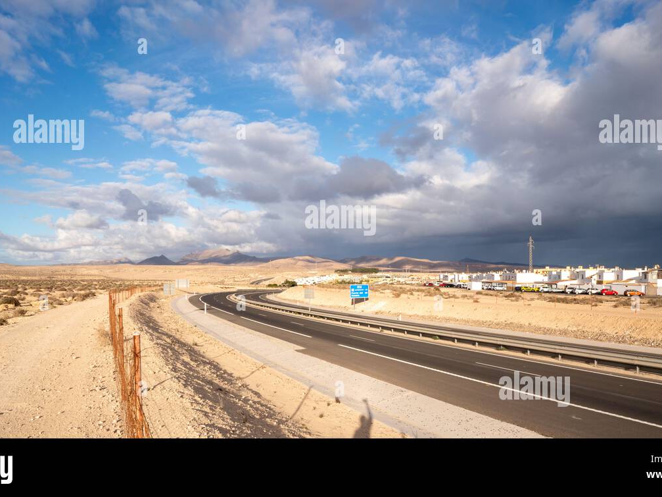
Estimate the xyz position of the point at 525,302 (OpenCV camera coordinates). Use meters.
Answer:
(24.23, 6.73, 48.37)

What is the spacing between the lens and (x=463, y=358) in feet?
67.0

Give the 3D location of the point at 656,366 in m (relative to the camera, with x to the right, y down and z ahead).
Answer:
(13.73, 5.00, 16.27)

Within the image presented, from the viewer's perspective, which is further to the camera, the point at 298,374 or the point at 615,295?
the point at 615,295

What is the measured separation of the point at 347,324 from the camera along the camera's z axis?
37.7 m

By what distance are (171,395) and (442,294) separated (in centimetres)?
5168

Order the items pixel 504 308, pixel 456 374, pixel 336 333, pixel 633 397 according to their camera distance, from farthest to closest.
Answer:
pixel 504 308 > pixel 336 333 > pixel 456 374 > pixel 633 397

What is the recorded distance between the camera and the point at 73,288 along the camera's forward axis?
7091cm

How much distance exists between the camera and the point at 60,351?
16.6m

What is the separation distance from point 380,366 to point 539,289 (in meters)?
70.5

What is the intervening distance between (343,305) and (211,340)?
34.0 m

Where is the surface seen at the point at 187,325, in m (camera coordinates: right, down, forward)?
(-12.42, 6.71, 34.57)

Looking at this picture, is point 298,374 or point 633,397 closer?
point 633,397

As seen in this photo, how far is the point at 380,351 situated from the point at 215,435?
15034mm

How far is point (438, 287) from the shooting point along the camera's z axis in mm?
78290

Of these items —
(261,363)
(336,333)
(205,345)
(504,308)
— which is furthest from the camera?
(504,308)

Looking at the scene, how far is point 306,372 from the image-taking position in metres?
18.2

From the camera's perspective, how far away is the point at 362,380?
16.2 meters

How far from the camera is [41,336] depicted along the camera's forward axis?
67.0ft

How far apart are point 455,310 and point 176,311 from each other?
32.6 meters

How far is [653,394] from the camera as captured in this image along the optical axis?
13308mm

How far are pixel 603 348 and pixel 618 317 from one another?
10442 millimetres

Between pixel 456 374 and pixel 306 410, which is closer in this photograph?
pixel 306 410
